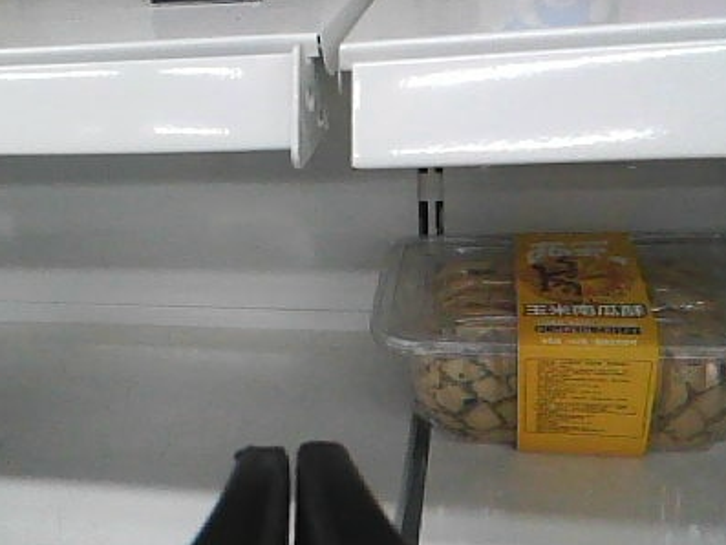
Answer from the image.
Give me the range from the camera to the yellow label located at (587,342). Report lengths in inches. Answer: 20.2 in.
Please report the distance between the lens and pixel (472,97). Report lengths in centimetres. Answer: 24.6 cm.
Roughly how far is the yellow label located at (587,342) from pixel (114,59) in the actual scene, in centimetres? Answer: 32.0 cm.
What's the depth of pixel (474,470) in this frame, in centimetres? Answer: 53.8 cm.
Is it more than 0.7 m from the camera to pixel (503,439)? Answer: Nope.
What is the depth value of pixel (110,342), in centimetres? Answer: 71.4 cm.
